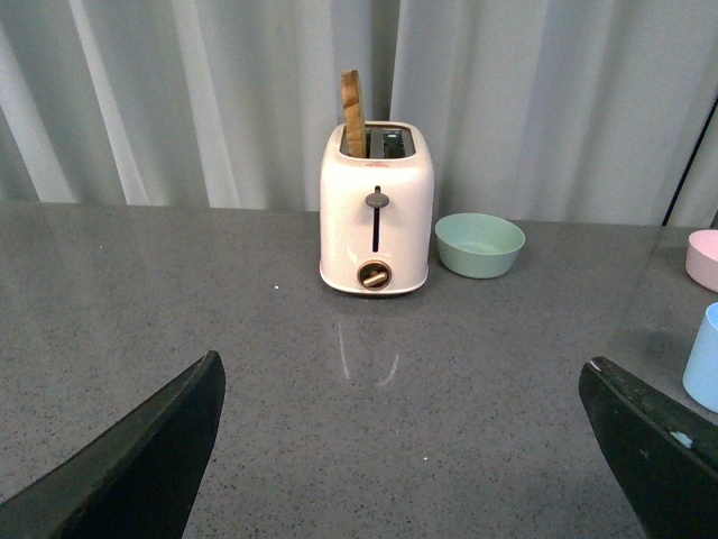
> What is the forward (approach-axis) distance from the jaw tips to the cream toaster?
Estimated 14.0 inches.
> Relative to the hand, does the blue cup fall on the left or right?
Right, no doubt.
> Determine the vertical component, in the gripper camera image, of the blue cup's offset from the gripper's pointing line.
Estimate: 8.2 inches down.
